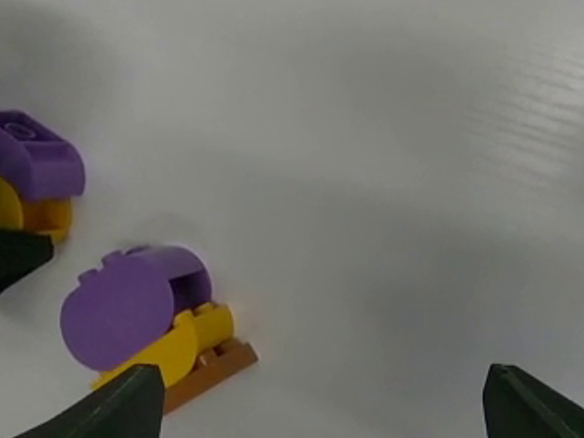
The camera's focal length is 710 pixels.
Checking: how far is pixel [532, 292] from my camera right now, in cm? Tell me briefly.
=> Pixel [532, 292] sits 26.1 cm from the camera.
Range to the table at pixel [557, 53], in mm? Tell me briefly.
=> The estimated depth of the table at pixel [557, 53] from the camera is 251 mm.
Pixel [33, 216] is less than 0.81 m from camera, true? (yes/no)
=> Yes
